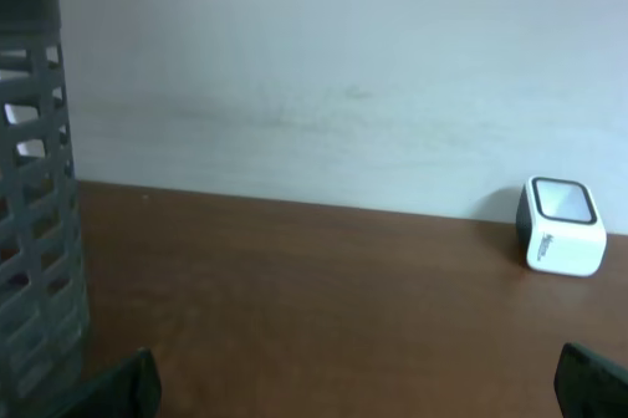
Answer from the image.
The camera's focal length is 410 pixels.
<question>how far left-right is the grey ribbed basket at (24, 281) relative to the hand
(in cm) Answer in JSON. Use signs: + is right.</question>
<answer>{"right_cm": -20.2}</answer>
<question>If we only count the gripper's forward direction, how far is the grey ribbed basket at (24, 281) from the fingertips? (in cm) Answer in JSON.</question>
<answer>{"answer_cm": 12.9}</answer>
